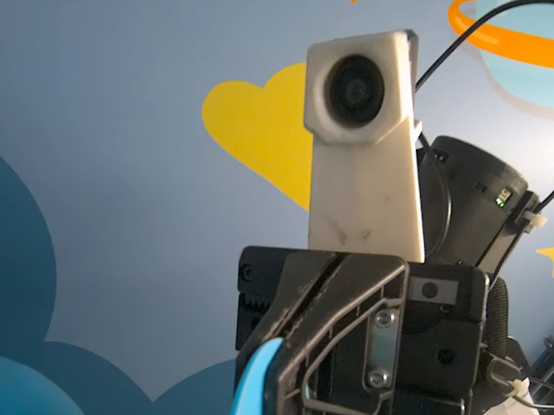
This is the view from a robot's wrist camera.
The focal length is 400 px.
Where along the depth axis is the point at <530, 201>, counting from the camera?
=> About 9.0 inches.
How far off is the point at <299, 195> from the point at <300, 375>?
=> Looks like 21.3 inches.
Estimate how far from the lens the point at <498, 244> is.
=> Maybe 9.0 inches.
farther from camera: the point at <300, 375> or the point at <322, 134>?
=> The point at <322, 134> is deeper.
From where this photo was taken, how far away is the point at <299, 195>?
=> Its depth is about 25.3 inches.
